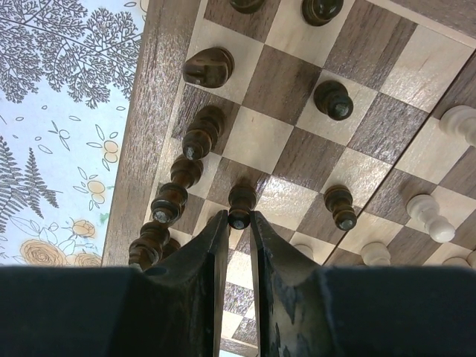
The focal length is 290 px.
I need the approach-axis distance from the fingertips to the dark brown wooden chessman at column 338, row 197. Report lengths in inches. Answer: Looks like 0.5 in.
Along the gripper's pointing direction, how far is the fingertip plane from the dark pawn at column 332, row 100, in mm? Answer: About 21 mm, forward only.
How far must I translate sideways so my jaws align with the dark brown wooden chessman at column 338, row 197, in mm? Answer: Approximately 54 mm right.
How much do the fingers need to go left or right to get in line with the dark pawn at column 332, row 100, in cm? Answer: For the dark pawn at column 332, row 100: 4.0 cm right.
